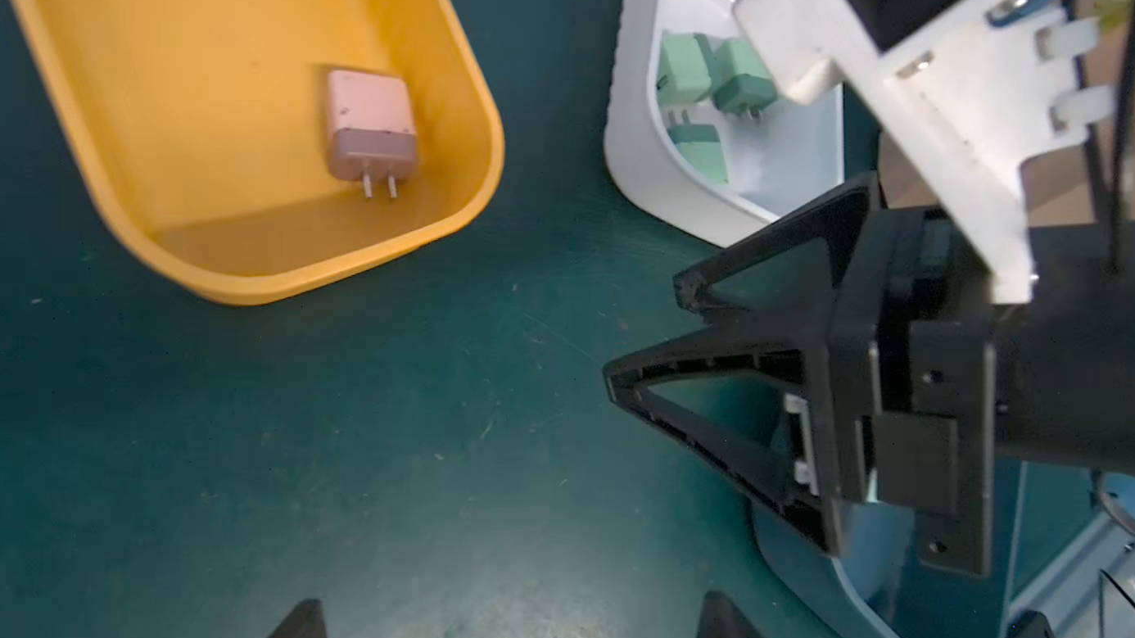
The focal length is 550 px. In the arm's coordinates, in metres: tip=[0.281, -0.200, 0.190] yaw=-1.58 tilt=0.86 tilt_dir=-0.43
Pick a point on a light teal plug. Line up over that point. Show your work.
Light teal plug: pixel (684, 81)
Spot straight below the gripper: (345, 509)
Error right in the picture ≈ 0.203 m
Error up in the picture ≈ 0.252 m
Picture right, in the arm's axes = (cos(yaw), sin(yaw)) = (cos(-1.58), sin(-1.58)) = (-0.009, -1.000)
Picture up, in the arm's axes = (-sin(yaw), cos(yaw)) = (1.000, -0.009)
Move = error right × picture right + error up × picture up = 0.203 × (-0.009, -1.000) + 0.252 × (1.000, -0.009) = (0.250, -0.205) m
Target = tip + move = (0.281, -0.200) + (0.250, -0.205) = (0.531, -0.405) m
Distance to move = √(0.250² + (-0.205)²) = 0.323 m
Lined up before moving (within 0.02 m)? 0.323 ≥ 0.02, so no
